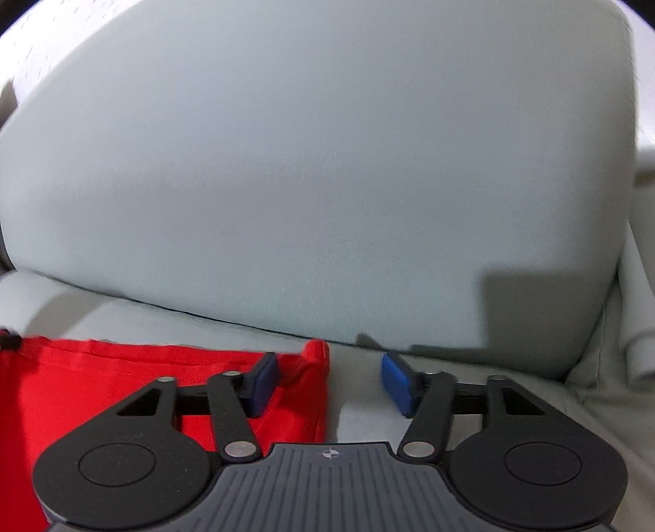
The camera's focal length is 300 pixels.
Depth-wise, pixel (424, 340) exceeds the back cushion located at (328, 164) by 3 centimeters.
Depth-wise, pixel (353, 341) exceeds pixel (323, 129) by 5 centimeters.
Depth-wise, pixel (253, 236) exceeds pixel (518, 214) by 5 centimeters.
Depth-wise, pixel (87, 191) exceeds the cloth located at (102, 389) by 6 centimeters.
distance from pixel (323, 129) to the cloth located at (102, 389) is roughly 21 centimeters
